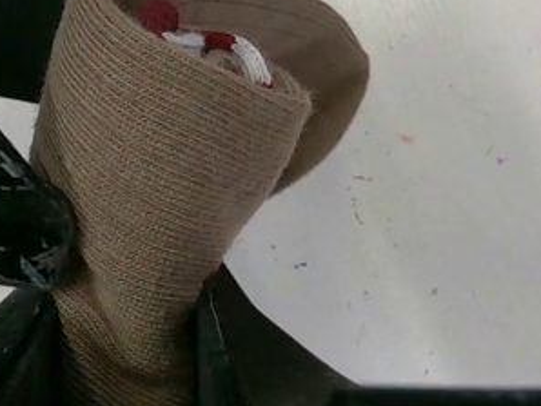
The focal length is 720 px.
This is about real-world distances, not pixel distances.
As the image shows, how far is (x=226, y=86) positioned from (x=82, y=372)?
0.050 metres

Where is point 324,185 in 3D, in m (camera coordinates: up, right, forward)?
(0.009, 0.025, 0.353)

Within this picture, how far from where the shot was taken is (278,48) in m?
0.147

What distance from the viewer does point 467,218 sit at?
0.347 m

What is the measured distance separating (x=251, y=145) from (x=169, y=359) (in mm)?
36

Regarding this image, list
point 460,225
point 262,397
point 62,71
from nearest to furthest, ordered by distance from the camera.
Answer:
point 262,397 → point 62,71 → point 460,225

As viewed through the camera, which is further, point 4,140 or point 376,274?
point 376,274

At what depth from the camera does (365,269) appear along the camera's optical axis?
356 millimetres

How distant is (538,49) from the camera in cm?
33.2

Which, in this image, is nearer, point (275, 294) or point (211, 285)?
point (211, 285)

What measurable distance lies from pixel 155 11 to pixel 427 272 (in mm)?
261

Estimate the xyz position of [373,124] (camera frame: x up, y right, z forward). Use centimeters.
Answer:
(3.7, 4.7, 34.5)

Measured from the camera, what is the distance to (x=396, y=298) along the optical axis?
356 millimetres

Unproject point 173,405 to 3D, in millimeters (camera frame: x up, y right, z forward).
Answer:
(-32, -15, 113)

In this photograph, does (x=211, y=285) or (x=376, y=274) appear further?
(x=376, y=274)

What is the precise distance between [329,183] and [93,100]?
10.34 inches

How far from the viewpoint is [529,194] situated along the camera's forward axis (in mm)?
342

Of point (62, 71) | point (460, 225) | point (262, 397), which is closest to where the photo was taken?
point (262, 397)

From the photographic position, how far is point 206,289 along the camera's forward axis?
115 millimetres

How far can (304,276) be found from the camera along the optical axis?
1.181ft

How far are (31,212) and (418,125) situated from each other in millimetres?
269

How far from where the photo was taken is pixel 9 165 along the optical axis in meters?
0.093
